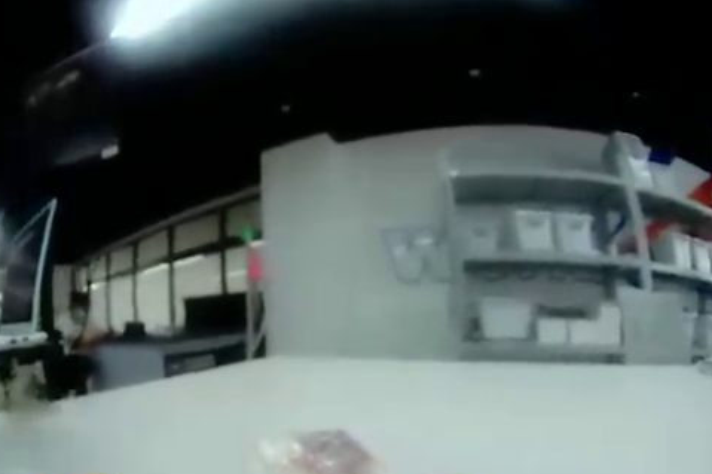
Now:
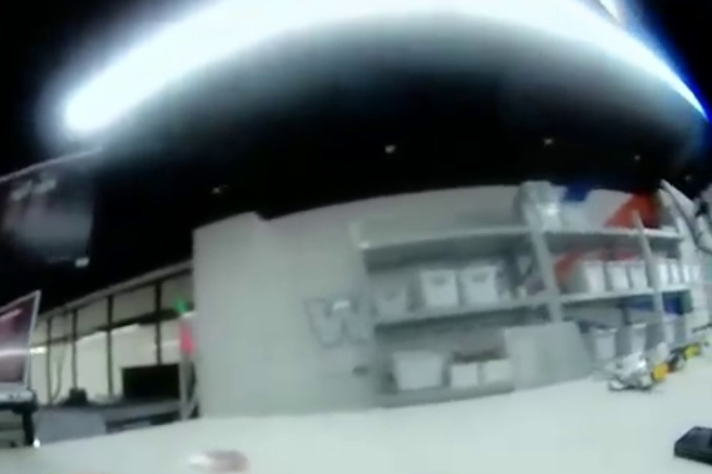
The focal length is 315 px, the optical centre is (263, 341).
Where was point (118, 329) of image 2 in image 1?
[180, 260]
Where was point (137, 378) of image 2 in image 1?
[201, 308]
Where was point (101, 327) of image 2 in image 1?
[163, 259]
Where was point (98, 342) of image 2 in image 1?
[160, 274]
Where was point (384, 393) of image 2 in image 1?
[467, 339]
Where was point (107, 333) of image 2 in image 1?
[169, 265]
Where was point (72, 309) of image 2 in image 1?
[131, 242]
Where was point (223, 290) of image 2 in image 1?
[295, 216]
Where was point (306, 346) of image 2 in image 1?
[386, 280]
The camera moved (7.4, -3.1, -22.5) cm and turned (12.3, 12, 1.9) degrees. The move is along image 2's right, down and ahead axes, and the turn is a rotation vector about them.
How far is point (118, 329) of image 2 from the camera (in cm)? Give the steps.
Same point in image 1: (180, 260)
Lens distortion: too large to triangulate
Depth ≈ 413.3 cm
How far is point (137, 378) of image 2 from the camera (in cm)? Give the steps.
Same point in image 1: (201, 308)
Lens distortion: too large to triangulate
Depth ≈ 306.1 cm
